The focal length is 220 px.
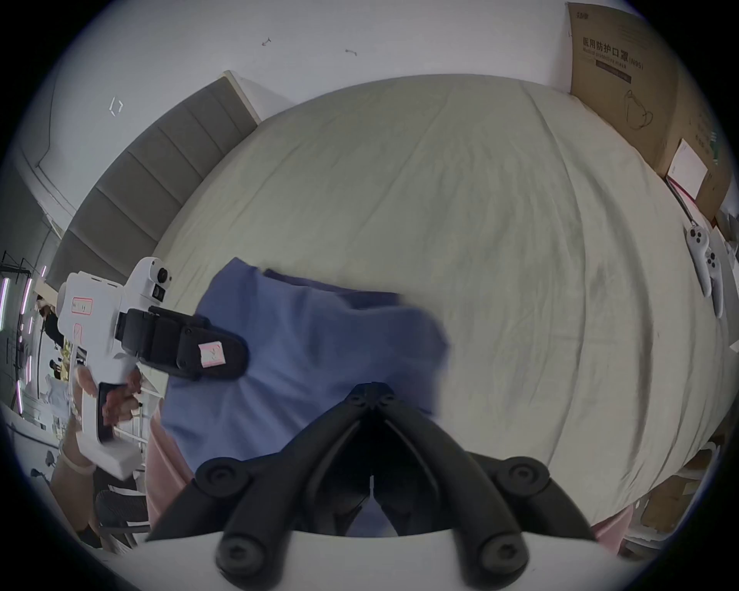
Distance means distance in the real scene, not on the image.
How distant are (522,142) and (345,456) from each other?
0.413m

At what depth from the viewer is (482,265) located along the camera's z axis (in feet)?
0.553

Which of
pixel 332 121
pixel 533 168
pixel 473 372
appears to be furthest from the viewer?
pixel 332 121

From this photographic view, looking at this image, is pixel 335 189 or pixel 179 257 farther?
pixel 179 257

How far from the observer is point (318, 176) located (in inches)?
11.76

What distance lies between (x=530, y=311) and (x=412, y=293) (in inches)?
3.90

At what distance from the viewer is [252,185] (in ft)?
1.203

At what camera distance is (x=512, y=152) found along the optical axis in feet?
0.725

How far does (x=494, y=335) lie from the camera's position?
0.143 meters

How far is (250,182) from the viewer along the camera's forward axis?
0.377 meters

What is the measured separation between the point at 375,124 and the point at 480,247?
0.347 m

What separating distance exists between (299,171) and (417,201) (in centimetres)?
23.3

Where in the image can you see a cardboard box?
(639, 87)

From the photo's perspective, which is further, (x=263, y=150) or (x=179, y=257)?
(x=263, y=150)

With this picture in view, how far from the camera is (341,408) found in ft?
0.258

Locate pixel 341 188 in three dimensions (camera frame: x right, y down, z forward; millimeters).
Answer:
(-36, -142, 265)

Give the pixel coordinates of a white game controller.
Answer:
(701, 265)

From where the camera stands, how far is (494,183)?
0.667ft

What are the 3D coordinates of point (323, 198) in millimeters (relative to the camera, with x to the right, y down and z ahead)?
(-60, -128, 266)
